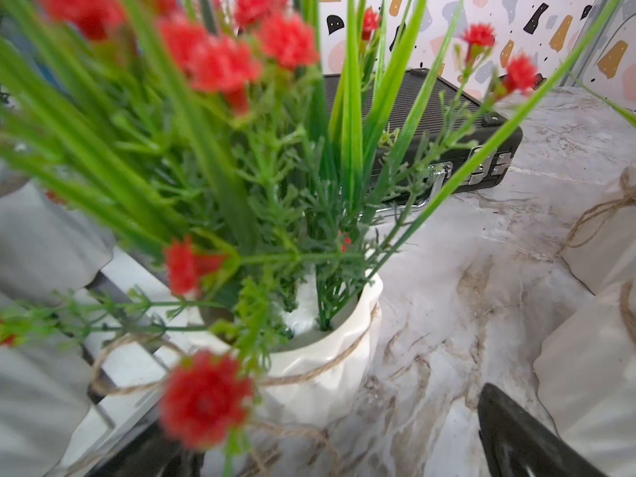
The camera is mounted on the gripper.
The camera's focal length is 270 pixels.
How far past the fingertips, in the pointing direction, is the neighbour pot at column 632, row 424?
Around 1.0 cm
From the wrist cam's point of view, where is the neighbour pot at column 632, row 424 relative to the gripper's aim, horizontally and vertically?
Right: 13.0 cm, then down: 3.2 cm
